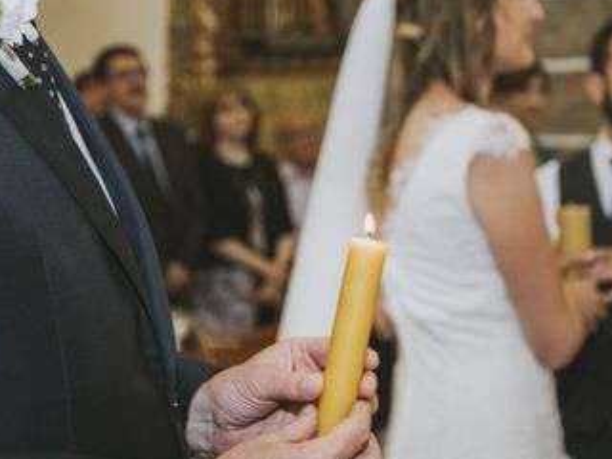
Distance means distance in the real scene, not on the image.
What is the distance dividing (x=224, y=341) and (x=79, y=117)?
278cm

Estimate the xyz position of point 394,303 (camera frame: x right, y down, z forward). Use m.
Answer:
(0.21, 0.17, 2.86)

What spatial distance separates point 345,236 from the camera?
2.80 metres

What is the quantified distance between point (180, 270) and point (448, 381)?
3.05 m

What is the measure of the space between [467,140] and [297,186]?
409 centimetres

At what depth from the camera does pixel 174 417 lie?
133 cm

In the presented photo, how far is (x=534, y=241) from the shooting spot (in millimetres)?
2537

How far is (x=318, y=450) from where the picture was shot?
1044mm

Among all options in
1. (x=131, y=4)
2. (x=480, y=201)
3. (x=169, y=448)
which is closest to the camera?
(x=169, y=448)

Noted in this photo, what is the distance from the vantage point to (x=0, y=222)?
1.09m

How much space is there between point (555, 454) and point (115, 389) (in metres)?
1.77

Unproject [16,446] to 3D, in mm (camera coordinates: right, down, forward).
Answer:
(-263, 197, 1114)

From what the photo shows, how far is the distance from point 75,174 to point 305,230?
5.72 feet

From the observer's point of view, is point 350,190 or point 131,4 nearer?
point 350,190

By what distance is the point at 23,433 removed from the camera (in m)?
1.12

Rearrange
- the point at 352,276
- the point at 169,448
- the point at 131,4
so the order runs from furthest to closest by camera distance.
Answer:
the point at 131,4 > the point at 169,448 > the point at 352,276

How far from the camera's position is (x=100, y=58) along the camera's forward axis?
592 cm

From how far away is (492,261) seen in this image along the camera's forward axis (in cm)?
265

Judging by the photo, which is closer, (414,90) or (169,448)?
(169,448)

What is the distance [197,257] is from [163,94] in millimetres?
1771

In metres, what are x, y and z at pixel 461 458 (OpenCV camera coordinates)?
(0.34, 0.50, 2.69)

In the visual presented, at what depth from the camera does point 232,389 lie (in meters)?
1.37
